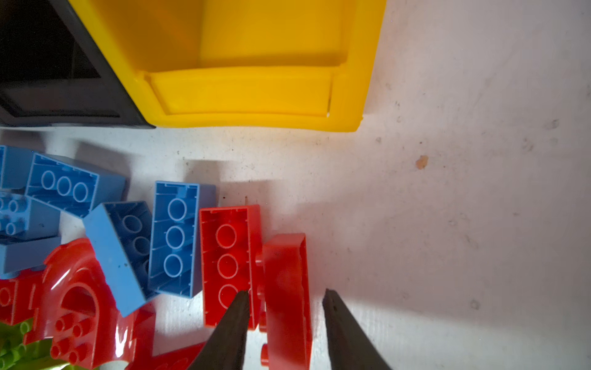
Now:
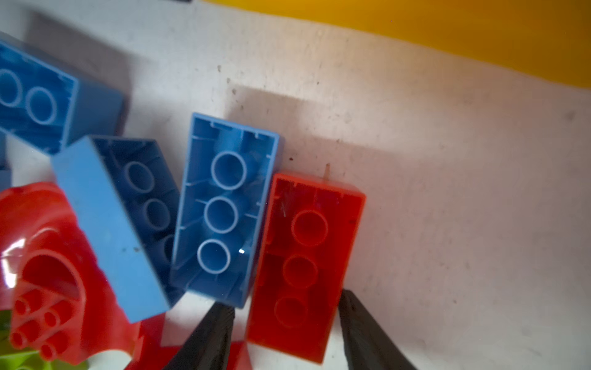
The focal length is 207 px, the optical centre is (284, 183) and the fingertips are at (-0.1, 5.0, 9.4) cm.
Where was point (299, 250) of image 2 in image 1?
[224, 252]
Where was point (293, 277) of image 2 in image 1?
[224, 271]
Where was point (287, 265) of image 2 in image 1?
[219, 263]
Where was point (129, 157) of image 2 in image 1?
[127, 213]
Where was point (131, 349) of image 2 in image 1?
[128, 355]
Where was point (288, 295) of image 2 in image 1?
[224, 284]
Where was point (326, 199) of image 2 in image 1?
[232, 216]
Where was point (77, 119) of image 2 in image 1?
[98, 196]
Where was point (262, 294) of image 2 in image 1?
[208, 288]
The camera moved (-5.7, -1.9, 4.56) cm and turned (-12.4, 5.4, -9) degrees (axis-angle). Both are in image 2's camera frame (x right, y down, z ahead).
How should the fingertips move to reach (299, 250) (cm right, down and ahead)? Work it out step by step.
Match in image 1: (224, 252)
Lens distortion: small
Without the rotation = (224, 252) rotated by (12.4, -5.4, 9) degrees = (199, 195)
Shift in x = 199 − 299 = -100 px
Pixels from centre = 199 − 284 = -85 px
Depth = (focal length × move right − pixels from centre × move ahead) ÷ shift = (207 × (-5.7) − (-85) × 4.56) ÷ (-100) = (-1179.9 − (-387.6)) ÷ (-100) = -792.3 ÷ (-100) = 7.9 cm
Right of the camera ≈ 0.6 cm
Down from the camera ≈ 2.4 cm
From the fingertips = (right, down, depth) − fingertips = (0.6, 2.4, 7.9) − (-0.1, 5.0, 9.4) = (0.7, -2.6, -1.5) cm
Is that point where the fingertips would close? no
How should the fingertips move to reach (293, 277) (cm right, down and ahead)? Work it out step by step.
Match in image 1: (224, 271)
Lens distortion: small
Without the rotation = (224, 271) rotated by (12.4, -5.4, 9) degrees = (197, 213)
Shift in x = 197 − 293 = -96 px
Pixels from centre = 197 − 284 = -87 px
Depth = (focal length × move right − pixels from centre × move ahead) ÷ shift = (207 × (-5.7) − (-87) × 4.56) ÷ (-96) = (-1179.9 − (-396.72)) ÷ (-96) = -783.18 ÷ (-96) = 8.2 cm
Right of the camera ≈ 0.4 cm
Down from the camera ≈ 3.4 cm
From the fingertips = (right, down, depth) − fingertips = (0.4, 3.4, 8.2) − (-0.1, 5.0, 9.4) = (0.5, -1.6, -1.2) cm
Is that point where the fingertips would close? no
